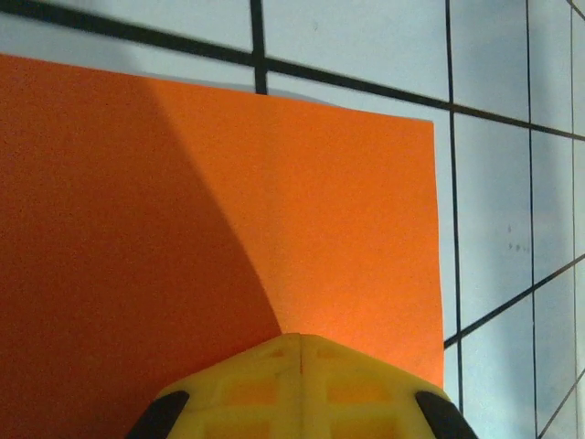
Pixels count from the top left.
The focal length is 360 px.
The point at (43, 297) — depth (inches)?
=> roughly 2.4 in
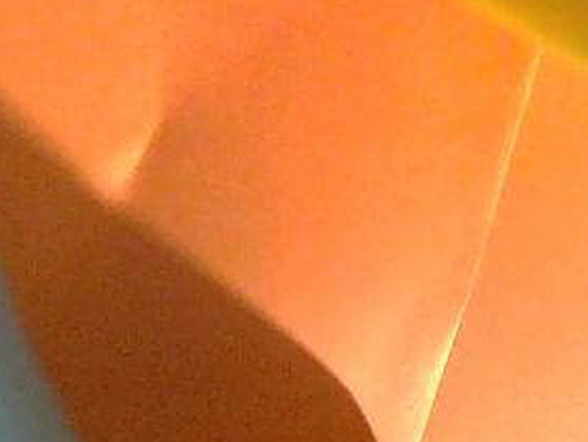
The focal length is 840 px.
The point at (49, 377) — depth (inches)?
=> roughly 3.0 in
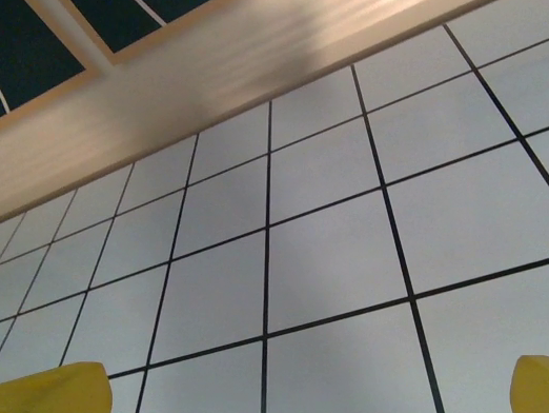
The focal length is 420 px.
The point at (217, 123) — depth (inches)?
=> roughly 20.6 in
